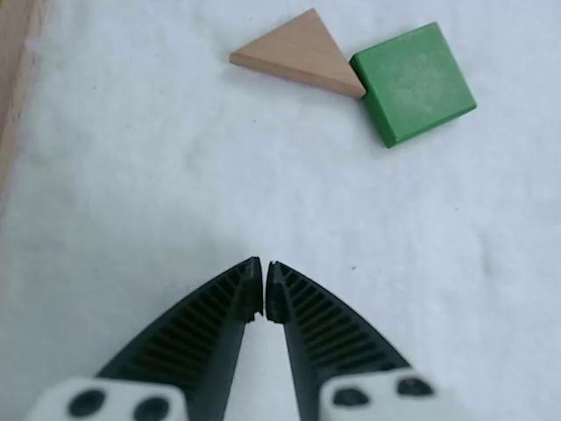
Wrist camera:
From the lens, the green square at (414, 82) is about 14.0 cm away.
Seen from the camera, the tan triangle at (301, 54) lies at a depth of 13.6 cm.
The spot at pixel (219, 252) sits 13.4 cm from the camera.
The tan triangle at (301, 54) lies at a distance from the green square at (414, 82) of about 4.1 cm.
